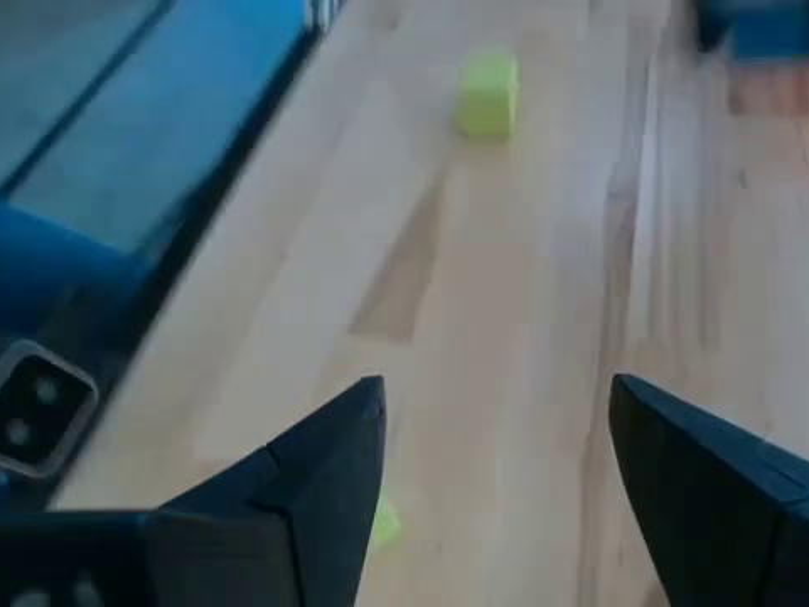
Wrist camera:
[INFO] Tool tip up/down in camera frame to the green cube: Up
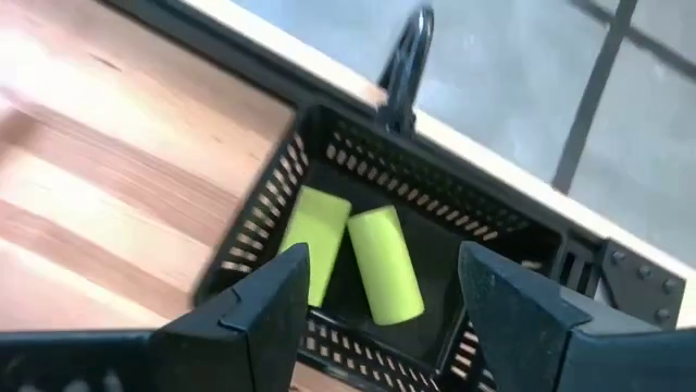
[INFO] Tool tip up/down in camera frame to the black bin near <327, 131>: Up
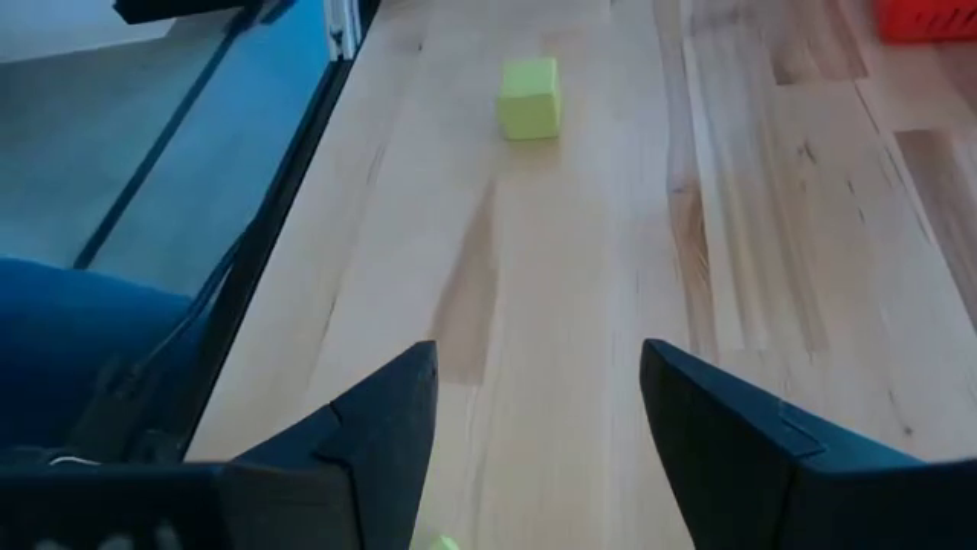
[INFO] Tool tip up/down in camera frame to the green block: Up
